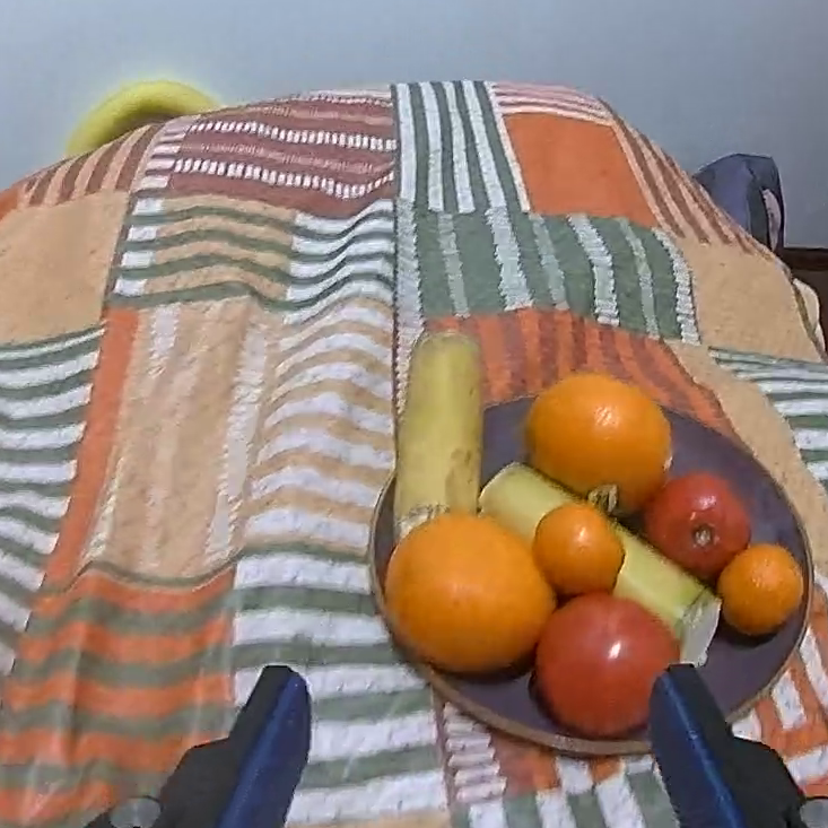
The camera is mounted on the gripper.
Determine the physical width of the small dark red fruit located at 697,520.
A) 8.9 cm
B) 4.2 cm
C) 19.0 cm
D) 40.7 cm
B
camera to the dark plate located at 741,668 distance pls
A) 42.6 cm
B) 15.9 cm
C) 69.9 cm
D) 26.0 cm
D
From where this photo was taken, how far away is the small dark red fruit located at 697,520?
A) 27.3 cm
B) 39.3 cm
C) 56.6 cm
A
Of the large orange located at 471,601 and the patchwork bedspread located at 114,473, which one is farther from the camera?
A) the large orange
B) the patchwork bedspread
B
